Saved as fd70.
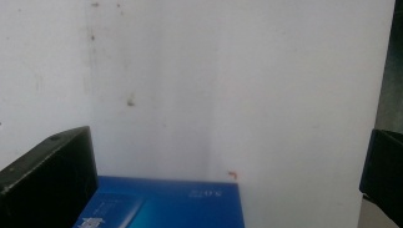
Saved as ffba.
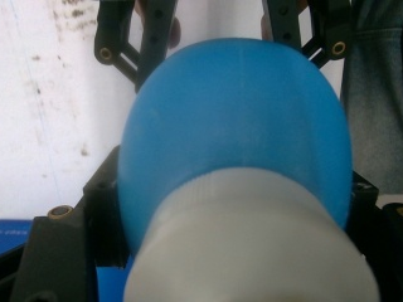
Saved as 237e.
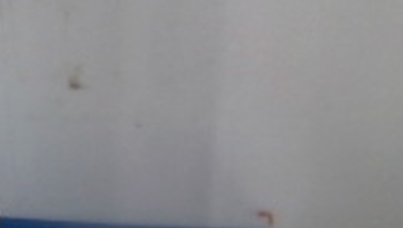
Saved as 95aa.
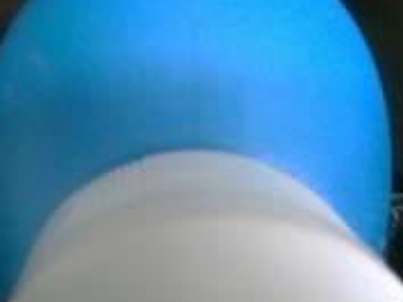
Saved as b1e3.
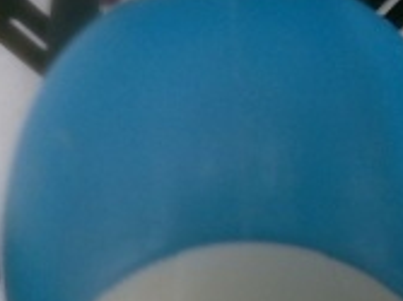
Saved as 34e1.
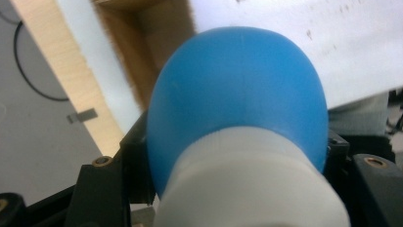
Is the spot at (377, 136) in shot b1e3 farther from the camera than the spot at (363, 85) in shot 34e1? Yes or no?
No

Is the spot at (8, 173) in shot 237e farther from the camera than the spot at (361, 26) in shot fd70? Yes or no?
Yes

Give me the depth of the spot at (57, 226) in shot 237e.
30.5 centimetres

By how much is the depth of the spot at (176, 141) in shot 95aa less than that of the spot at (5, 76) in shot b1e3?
17.5 centimetres

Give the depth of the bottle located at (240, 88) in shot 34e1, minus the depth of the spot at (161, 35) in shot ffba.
-3.4 centimetres

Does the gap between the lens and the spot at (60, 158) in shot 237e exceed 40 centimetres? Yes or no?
No

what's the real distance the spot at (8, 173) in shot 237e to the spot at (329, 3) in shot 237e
21.0 centimetres

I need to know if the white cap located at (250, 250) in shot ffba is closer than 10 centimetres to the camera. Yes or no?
Yes

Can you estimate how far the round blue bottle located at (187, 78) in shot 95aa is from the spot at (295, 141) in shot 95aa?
2.0 centimetres

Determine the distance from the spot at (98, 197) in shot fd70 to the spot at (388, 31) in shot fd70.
32.3 centimetres

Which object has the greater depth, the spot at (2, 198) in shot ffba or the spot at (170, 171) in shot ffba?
The spot at (2, 198) in shot ffba

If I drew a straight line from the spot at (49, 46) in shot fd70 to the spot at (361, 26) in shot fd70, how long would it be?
31.3 centimetres

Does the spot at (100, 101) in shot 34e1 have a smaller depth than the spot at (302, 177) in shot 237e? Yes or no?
No

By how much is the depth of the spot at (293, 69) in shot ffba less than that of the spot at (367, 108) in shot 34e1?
43.6 centimetres

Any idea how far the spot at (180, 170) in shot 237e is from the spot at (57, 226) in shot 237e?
8.2 centimetres

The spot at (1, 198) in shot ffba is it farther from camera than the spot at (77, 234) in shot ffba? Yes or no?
Yes

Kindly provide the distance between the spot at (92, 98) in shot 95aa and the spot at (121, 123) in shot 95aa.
0.6 centimetres

